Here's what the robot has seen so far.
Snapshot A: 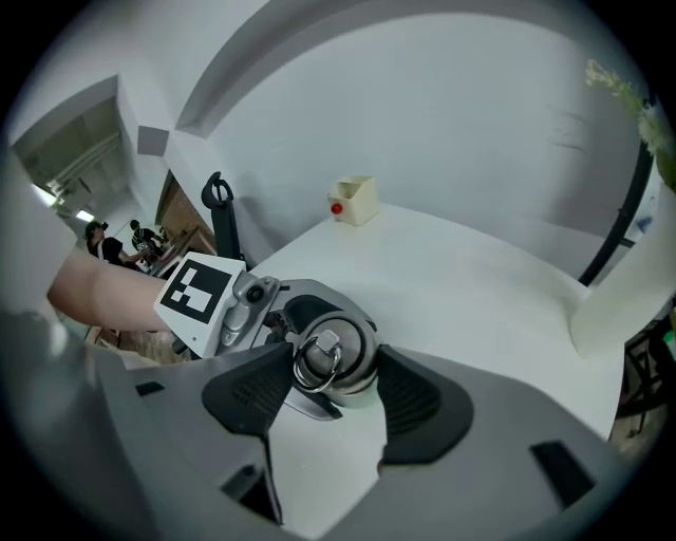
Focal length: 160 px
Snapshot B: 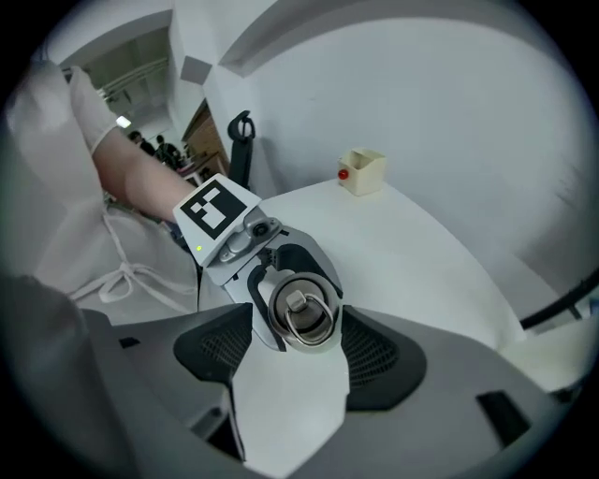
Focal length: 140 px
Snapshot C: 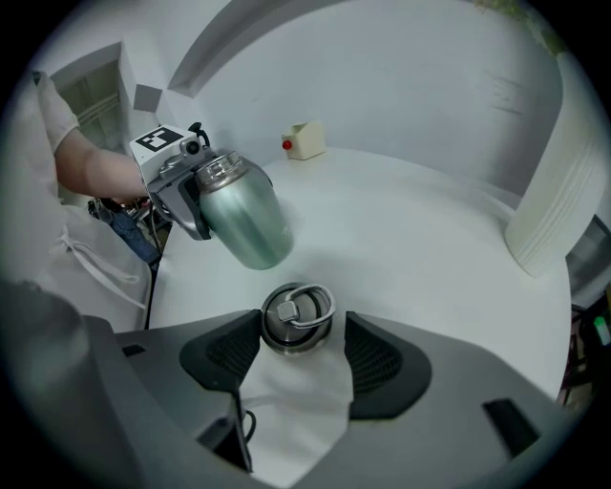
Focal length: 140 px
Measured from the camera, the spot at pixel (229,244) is 5.4 in away.
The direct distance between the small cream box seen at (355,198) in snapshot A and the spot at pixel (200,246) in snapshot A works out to 113.9 in.
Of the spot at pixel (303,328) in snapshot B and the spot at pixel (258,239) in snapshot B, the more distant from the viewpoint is the spot at pixel (258,239) in snapshot B.
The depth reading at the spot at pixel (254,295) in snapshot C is 6.0 in.
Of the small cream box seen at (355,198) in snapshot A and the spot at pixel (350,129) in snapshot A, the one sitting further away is the spot at pixel (350,129) in snapshot A.
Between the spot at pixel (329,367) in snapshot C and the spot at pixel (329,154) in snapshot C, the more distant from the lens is the spot at pixel (329,154) in snapshot C.
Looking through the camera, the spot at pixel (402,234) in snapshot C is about 6.0 in away.
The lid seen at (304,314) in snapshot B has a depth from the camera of 3.7 in.
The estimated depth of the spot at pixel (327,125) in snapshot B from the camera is 22.7 in.
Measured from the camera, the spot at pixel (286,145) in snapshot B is 33.7 in away.
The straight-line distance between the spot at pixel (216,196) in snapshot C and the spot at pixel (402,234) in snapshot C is 7.7 in.
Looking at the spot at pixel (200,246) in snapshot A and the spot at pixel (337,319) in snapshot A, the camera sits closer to the spot at pixel (337,319) in snapshot A.
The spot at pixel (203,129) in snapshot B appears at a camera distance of 72.0 in.
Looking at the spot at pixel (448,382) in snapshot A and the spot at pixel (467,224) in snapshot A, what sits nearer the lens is the spot at pixel (448,382) in snapshot A.
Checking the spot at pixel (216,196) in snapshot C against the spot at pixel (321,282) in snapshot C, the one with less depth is the spot at pixel (216,196) in snapshot C.
